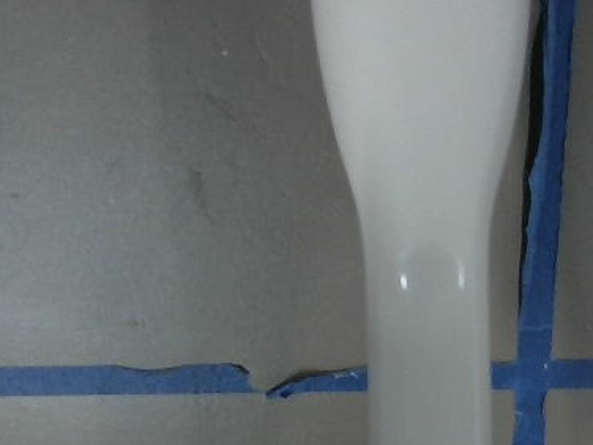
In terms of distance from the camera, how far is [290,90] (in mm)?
189

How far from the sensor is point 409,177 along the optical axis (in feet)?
0.403

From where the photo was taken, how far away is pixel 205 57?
189mm

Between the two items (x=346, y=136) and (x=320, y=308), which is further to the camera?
(x=320, y=308)

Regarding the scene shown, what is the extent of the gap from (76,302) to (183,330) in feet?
0.102

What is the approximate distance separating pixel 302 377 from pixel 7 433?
3.70 inches

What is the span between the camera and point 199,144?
0.196 m

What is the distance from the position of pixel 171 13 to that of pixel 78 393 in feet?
0.380

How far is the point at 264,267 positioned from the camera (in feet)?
0.675

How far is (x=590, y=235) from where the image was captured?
0.628ft

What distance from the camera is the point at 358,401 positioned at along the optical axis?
21.7 centimetres

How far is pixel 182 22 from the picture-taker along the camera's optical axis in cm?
18.7

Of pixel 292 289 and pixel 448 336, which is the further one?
pixel 292 289

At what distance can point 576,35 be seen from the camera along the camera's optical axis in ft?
0.575

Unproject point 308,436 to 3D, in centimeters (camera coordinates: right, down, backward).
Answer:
(0.4, 6.6, -22.3)

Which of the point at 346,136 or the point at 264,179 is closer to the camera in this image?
the point at 346,136

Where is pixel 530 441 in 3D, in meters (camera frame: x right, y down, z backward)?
(0.071, 0.067, -0.215)

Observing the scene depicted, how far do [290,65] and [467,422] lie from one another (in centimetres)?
10.1

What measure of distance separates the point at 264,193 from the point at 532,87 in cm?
7.5

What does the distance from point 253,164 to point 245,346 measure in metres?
0.055

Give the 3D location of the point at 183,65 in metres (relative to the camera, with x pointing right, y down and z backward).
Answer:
(-0.028, -0.039, -0.190)

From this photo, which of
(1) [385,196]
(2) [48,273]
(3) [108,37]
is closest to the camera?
(1) [385,196]

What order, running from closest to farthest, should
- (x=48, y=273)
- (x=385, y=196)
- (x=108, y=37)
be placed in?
(x=385, y=196) → (x=108, y=37) → (x=48, y=273)
